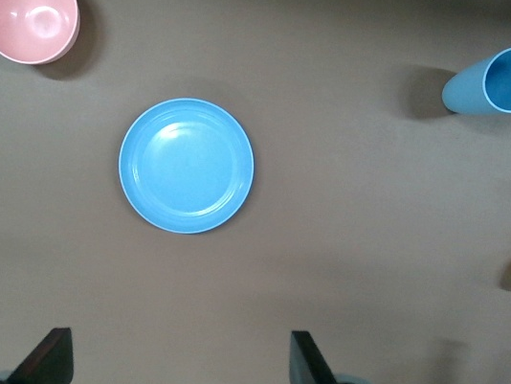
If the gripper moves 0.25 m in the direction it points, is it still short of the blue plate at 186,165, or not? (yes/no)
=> yes
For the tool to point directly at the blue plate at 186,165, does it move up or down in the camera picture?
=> up
